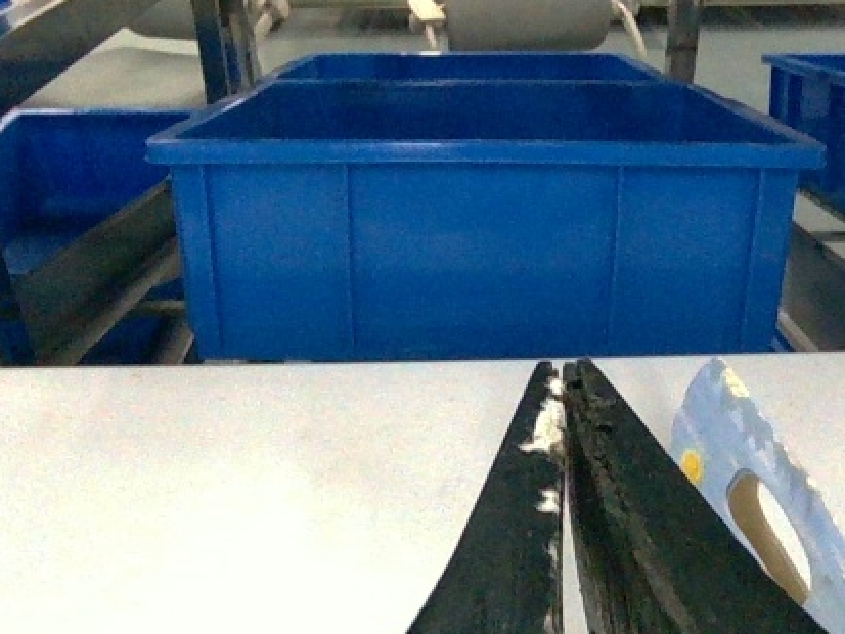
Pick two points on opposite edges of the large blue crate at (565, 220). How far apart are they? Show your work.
Real size ≈ 43.0 cm
Edges: (179, 220), (788, 220)
Size in pixels = 788 − 179 = 609 px
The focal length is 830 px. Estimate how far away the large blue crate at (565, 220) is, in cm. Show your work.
Distance = focal length × real size / size in pixels = 830 × 43.0 / 609 = 58.6 cm
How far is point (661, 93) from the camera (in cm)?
88.2
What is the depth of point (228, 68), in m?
1.19
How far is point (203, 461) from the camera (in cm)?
45.7
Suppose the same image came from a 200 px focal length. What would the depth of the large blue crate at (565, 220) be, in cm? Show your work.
Distance = focal length × real size / size in pixels = 200 × 43.0 / 609 = 14.1 cm
